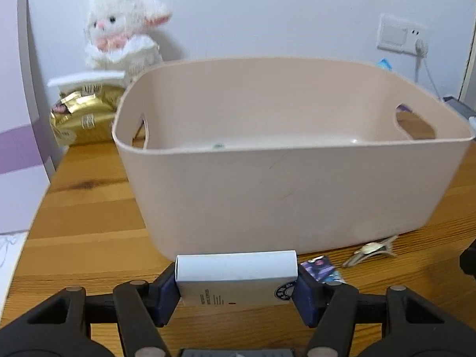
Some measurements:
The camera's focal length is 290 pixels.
Relative to the white plush lamb, is the camera's pointing error a rightward one?
a) no
b) yes
b
From a fixed spot the same distance from both, which of the beige bin at <259, 154> or the white box at <263, 276> would need more zoom to fill the frame?
a) the beige bin
b) the white box
b
If you covered the left half of this photo with your hand, would most of the white plush lamb still be visible?
a) yes
b) no
b
